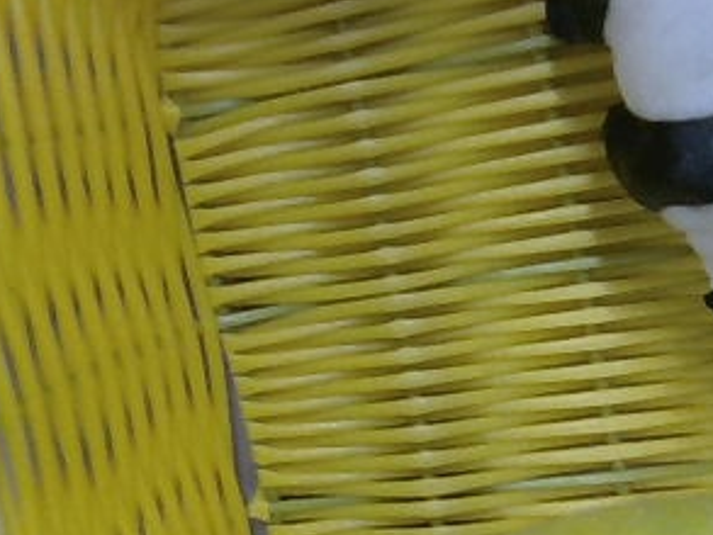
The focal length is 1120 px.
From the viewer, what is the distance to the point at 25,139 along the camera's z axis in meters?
0.21

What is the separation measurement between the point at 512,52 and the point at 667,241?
0.177ft

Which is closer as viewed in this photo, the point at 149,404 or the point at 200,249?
the point at 149,404

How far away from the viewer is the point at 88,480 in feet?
0.69

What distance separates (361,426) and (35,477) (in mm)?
91

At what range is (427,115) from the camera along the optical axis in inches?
10.07

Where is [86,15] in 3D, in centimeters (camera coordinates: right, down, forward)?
(-5.6, -5.2, 23.5)

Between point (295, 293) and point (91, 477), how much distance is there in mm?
72

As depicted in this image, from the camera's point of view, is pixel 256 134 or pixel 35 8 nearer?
pixel 35 8

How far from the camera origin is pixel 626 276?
0.26 meters

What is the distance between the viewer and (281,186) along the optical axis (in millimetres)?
261

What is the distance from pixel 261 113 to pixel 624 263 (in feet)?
0.29

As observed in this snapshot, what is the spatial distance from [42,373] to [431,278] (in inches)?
3.75

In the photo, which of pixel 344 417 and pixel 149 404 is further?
pixel 344 417

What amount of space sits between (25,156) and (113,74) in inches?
1.57

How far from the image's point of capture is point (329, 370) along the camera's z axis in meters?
0.26

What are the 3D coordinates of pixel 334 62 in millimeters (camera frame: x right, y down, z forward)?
(-5, -46, 258)

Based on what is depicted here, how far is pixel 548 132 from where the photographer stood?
25.4cm

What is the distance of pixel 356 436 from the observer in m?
0.27

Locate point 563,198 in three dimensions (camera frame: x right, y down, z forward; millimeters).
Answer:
(46, -15, 255)

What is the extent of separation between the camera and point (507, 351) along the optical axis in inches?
10.19
